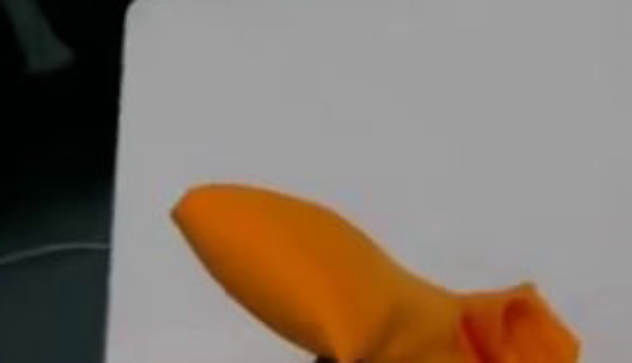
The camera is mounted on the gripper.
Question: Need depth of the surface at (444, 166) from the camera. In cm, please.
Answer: 49.8

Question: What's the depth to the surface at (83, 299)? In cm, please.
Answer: 130.5

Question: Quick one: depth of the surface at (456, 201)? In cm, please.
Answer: 47.9

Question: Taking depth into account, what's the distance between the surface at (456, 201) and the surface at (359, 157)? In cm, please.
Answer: 7.0

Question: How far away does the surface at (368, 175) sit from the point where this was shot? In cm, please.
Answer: 49.3

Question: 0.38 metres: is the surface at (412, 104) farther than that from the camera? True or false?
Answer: True

